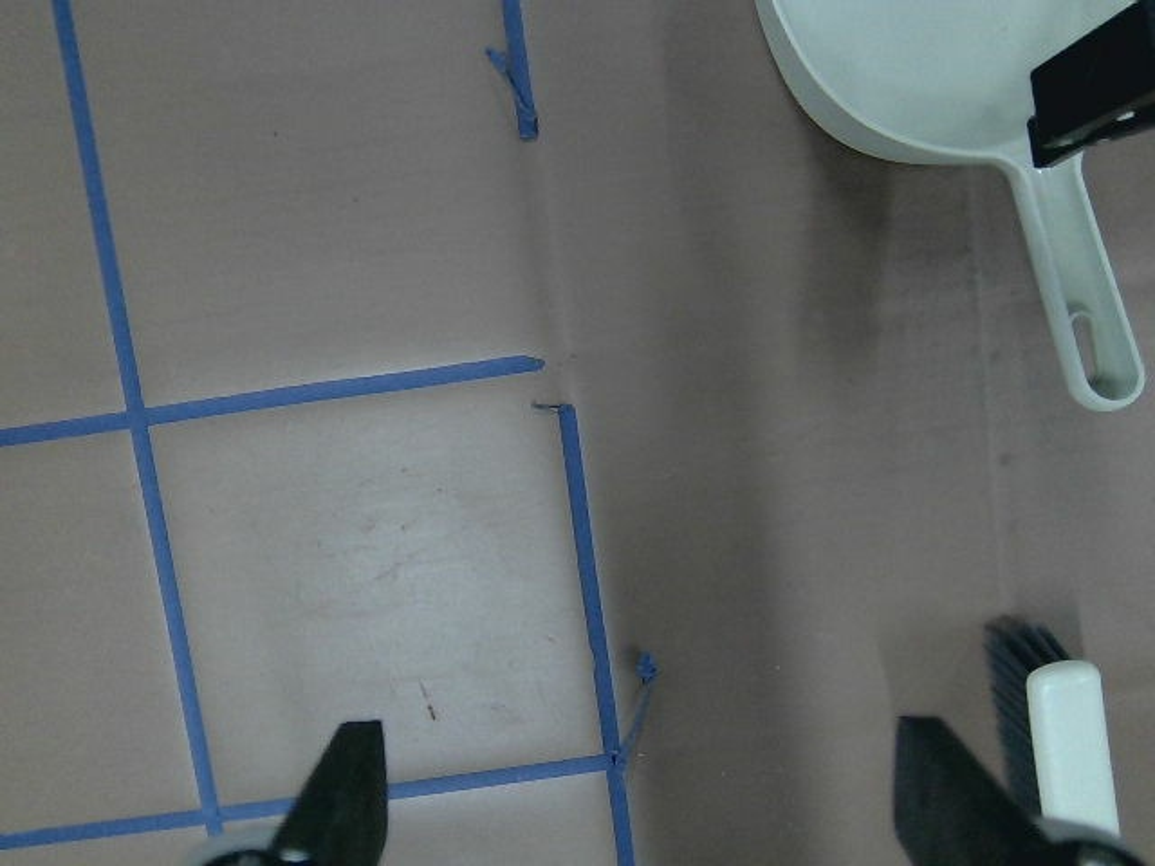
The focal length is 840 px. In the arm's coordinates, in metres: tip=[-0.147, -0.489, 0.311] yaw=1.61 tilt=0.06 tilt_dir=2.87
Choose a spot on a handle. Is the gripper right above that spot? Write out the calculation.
Handle: at (1101, 361)
Going straight down, the gripper lands at: (598, 507)
Error right in the picture ≈ 0.234 m
Error up in the picture ≈ 0.076 m
Picture right, in the arm's axes = (cos(yaw), sin(yaw)) = (cos(1.61), sin(1.61)) = (-0.039, 0.999)
Picture up, in the arm's axes = (-sin(yaw), cos(yaw)) = (-0.999, -0.039)
Move = error right · picture right + error up · picture up = 0.234 · (-0.039, 0.999) + 0.076 · (-0.999, -0.039) = (-0.085, 0.231) m
Target = tip + move = (-0.147, -0.489) + (-0.085, 0.231) = (-0.232, -0.258) m
Length of the move = √((-0.085)² + 0.231²) = 0.246 m
Lined up (within 0.02 m)? 0.246 ≥ 0.02, so no
